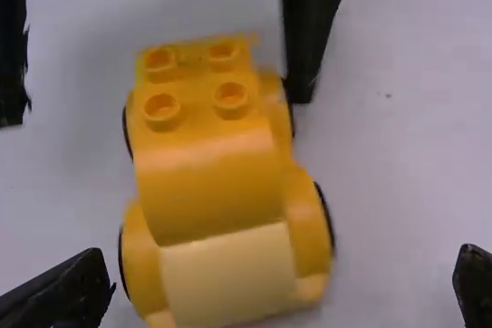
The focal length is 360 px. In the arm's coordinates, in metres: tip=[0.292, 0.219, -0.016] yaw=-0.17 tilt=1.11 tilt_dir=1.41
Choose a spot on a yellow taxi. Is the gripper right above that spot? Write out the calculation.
Yellow taxi: pixel (216, 196)
Spot straight below the gripper: (281, 266)
Error right in the picture ≈ -0.015 m
Error up in the picture ≈ 0.009 m
Picture right, in the arm's axes = (cos(yaw), sin(yaw)) = (cos(-0.17), sin(-0.17)) = (0.986, -0.169)
Picture up, in the arm's axes = (-sin(yaw), cos(yaw)) = (0.169, 0.986)
Move = error right · picture right + error up · picture up = -0.015 · (0.986, -0.169) + 0.009 · (0.169, 0.986) = (-0.013, 0.011) m
New position = tip + move = (0.292, 0.219) + (-0.013, 0.011) = (0.279, 0.230) m
Distance to move = √((-0.013)² + 0.011²) = 0.017 m
Lined up (within 0.02 m)? 0.017 < 0.02, so yes
